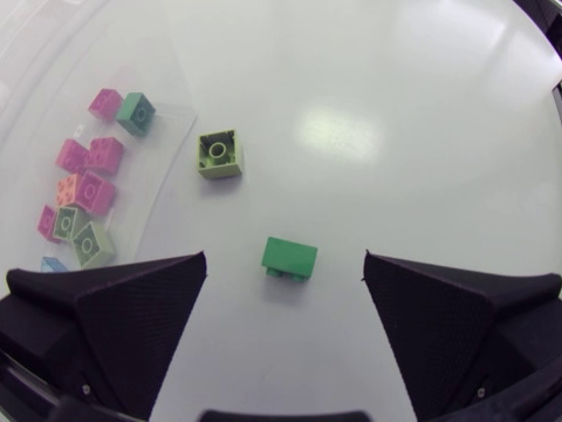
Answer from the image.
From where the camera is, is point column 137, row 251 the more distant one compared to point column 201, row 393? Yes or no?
Yes.

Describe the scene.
A black two-fingered gripper is over a smooth white surface with small toy building bricks on it. Two greenish bricks lie apart in the middle, while a group of pink, green, orange and blue ones sits at the left in what looks like a clear plastic container.

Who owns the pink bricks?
The photo doesn't show who owns them, so I can't tell.

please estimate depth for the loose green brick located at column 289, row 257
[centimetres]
16.1 cm.

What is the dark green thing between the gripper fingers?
It looks like a small toy building brick.

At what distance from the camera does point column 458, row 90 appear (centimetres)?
21.8 cm.

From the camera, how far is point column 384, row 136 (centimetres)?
21.0 cm.

